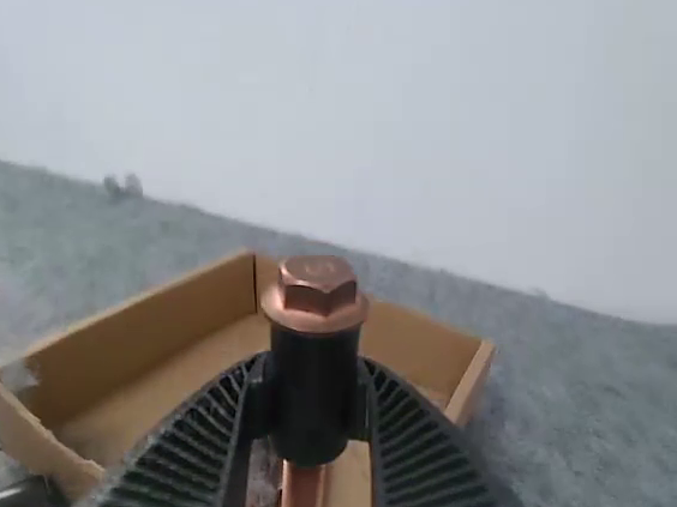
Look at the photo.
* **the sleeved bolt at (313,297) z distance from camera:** 10.3 centimetres
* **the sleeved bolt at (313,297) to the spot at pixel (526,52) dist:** 30.6 centimetres
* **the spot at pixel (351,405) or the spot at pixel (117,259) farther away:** the spot at pixel (117,259)
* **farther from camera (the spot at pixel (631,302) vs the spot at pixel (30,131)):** the spot at pixel (30,131)
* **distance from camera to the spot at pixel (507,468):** 25.4 centimetres
